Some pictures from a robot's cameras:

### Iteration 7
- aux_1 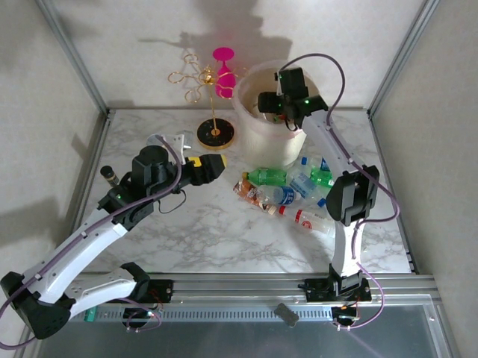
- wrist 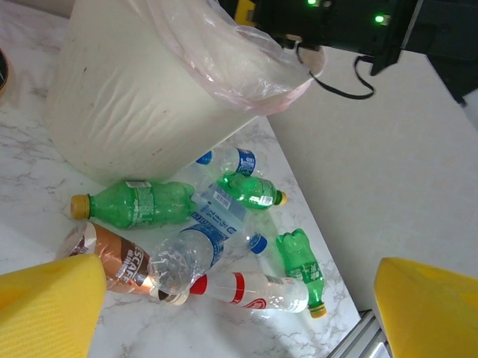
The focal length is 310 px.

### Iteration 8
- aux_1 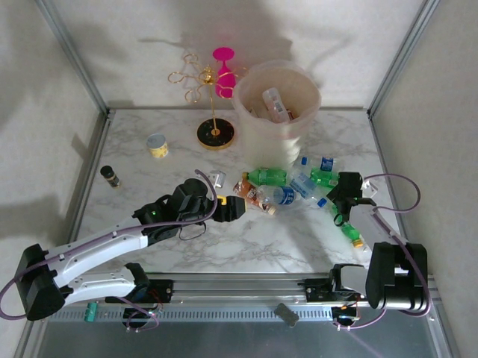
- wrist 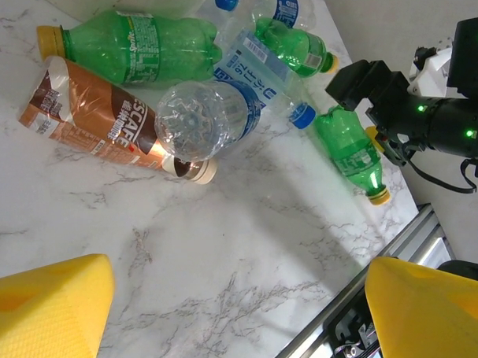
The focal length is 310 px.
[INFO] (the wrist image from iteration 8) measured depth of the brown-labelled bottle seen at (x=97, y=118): 22.2 cm.
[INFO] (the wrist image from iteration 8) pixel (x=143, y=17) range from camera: 26.9 cm.
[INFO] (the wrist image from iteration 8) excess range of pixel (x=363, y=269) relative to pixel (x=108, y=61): 18.6 cm.
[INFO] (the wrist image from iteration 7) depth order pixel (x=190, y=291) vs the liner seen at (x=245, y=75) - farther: Pixel (x=190, y=291).
